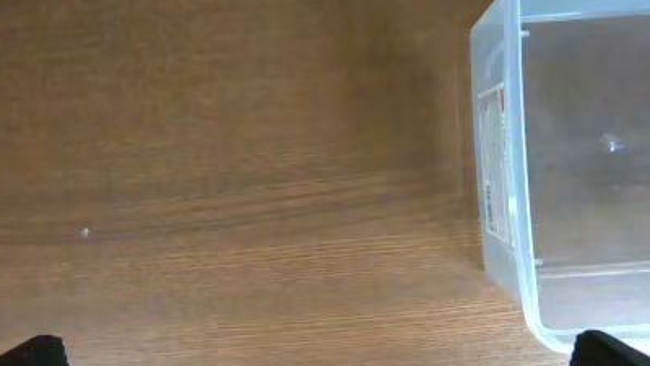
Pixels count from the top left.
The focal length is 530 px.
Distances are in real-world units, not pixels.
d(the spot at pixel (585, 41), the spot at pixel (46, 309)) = 38 cm
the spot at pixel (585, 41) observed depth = 33 cm
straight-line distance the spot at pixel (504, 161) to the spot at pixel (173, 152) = 19 cm
